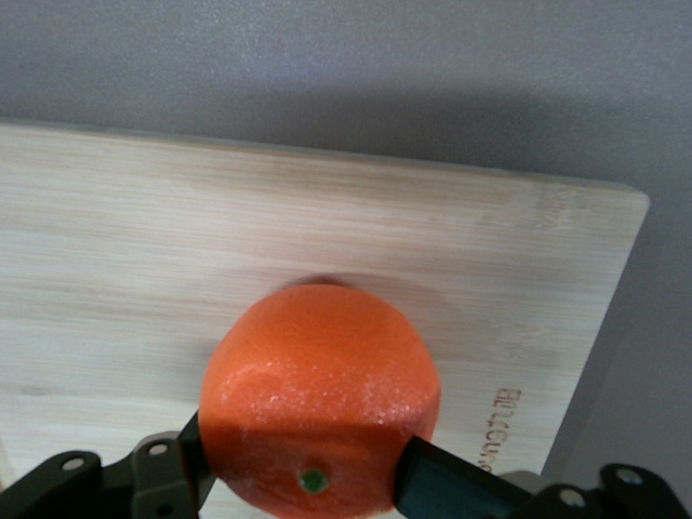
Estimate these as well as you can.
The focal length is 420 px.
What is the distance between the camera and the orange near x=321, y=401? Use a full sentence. The camera sees the orange near x=321, y=401 at a depth of 10.6cm.
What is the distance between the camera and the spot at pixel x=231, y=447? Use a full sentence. The spot at pixel x=231, y=447 has a depth from the camera of 11.2cm.
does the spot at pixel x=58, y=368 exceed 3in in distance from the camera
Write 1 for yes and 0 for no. 1
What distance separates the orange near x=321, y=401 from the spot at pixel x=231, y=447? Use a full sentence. The segment joining the orange near x=321, y=401 and the spot at pixel x=231, y=447 has a length of 2.9cm.
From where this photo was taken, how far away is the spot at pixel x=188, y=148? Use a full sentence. In this image, the depth of the spot at pixel x=188, y=148 is roughly 13.4cm.
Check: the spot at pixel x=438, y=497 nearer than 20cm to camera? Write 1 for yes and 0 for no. 1
